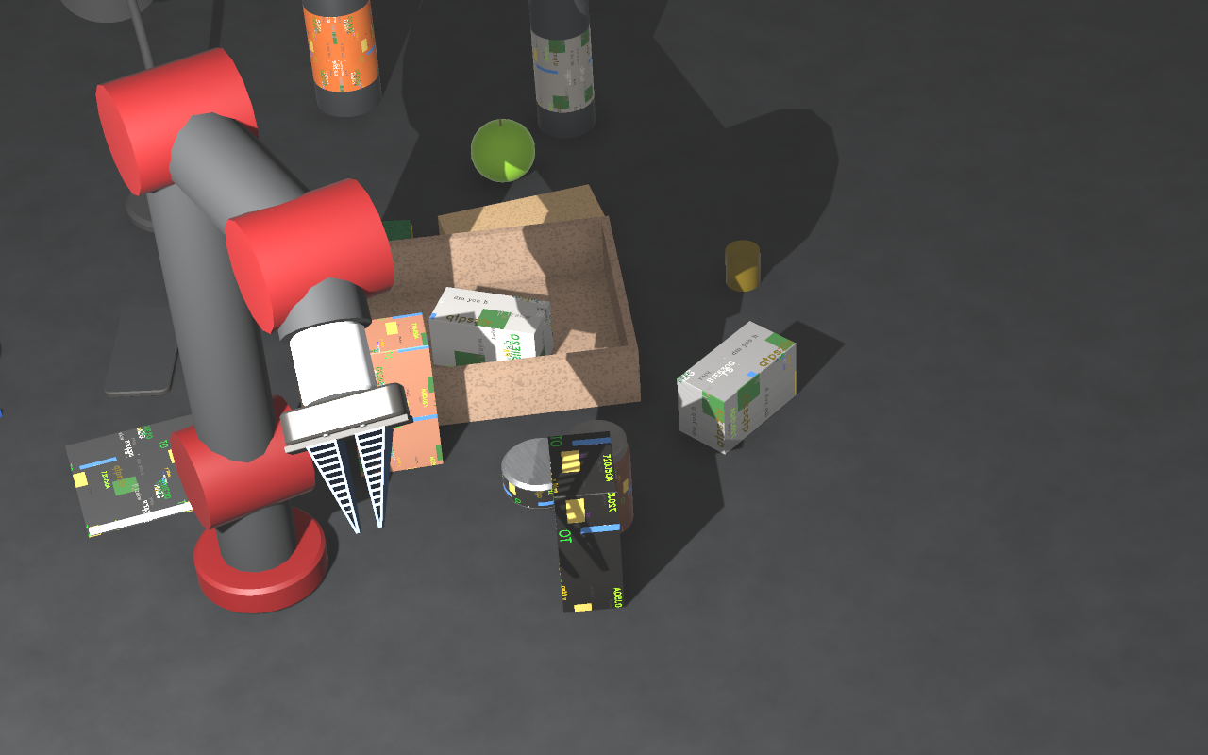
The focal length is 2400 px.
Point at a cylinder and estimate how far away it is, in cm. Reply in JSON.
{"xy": [743, 265], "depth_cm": 285.4}
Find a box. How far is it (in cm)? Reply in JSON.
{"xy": [737, 387], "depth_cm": 262.4}
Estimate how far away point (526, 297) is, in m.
2.886
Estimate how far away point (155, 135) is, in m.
2.124
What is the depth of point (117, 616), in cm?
250.8
